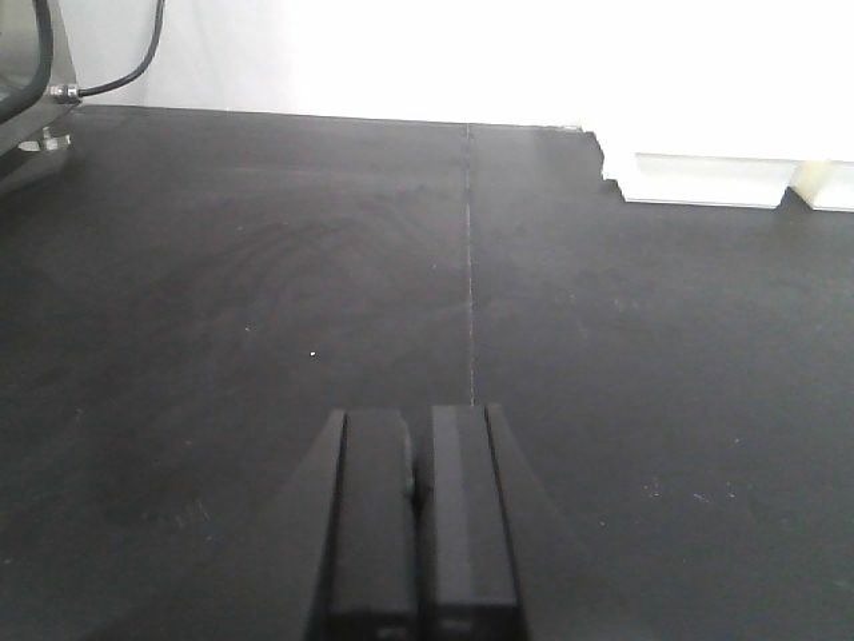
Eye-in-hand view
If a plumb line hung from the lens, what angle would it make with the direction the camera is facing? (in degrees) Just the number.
55
